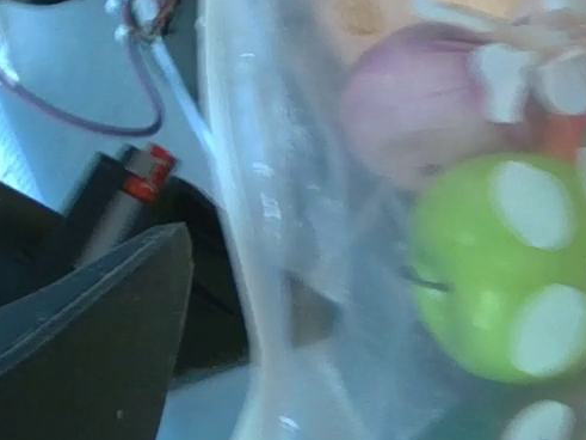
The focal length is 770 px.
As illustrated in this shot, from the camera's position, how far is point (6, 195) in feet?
0.735

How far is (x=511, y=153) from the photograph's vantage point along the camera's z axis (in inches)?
9.42

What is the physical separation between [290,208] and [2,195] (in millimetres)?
79

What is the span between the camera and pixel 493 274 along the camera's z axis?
229 mm

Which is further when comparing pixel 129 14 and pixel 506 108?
pixel 129 14

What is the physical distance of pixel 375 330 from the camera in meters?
0.235

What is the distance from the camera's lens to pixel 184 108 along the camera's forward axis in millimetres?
625

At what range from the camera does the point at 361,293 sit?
0.233 m

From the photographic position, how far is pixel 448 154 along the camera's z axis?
23.7 cm

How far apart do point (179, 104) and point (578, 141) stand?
42.9 centimetres

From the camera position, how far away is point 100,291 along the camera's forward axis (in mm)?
118

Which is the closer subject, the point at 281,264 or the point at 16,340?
the point at 16,340

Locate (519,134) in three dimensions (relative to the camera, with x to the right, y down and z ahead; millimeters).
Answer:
(74, -28, 242)

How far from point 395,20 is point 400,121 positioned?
0.128 feet

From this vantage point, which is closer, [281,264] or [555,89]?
[281,264]

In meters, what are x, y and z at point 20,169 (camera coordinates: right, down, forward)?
(-0.310, -0.061, 0.933)

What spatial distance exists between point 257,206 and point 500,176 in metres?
0.076
